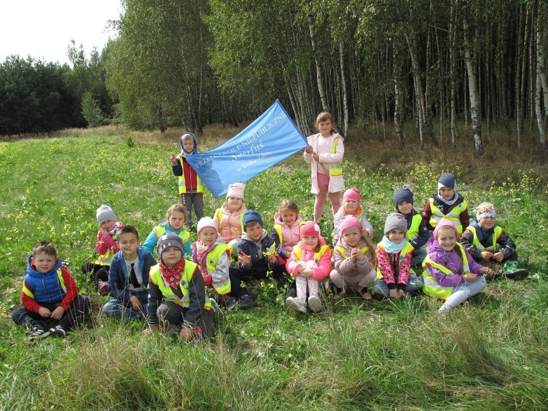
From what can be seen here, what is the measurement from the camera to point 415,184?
35.9 ft

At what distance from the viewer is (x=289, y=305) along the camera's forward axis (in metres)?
4.82

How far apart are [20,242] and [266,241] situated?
4.71 meters

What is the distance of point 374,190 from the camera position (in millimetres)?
10383

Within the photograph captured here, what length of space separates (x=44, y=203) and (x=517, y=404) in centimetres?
1110

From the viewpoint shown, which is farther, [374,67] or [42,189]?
[374,67]

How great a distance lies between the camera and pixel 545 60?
10680 mm

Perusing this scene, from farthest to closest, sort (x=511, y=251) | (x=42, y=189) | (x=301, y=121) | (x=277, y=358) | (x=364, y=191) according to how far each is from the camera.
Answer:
(x=301, y=121) > (x=42, y=189) > (x=364, y=191) > (x=511, y=251) > (x=277, y=358)

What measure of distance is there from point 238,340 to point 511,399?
2463 millimetres

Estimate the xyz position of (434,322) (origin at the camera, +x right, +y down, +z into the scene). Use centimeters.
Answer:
(146, 107, 382)

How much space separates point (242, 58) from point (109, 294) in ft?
48.1

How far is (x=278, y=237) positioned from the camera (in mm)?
6219

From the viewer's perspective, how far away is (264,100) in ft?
70.6

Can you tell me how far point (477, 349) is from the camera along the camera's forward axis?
329cm

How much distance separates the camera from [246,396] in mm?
3172

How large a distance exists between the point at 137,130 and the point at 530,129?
116 ft

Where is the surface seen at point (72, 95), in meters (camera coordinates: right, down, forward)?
(-29.64, -16.17, 61.72)

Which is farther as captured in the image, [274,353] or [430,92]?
[430,92]

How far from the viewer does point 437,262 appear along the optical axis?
494 cm

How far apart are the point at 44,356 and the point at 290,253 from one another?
10.6ft

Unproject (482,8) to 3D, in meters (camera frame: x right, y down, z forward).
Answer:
(5.28, -5.01, 10.66)

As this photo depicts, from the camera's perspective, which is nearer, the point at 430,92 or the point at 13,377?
the point at 13,377

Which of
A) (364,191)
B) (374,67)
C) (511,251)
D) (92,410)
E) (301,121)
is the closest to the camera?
(92,410)
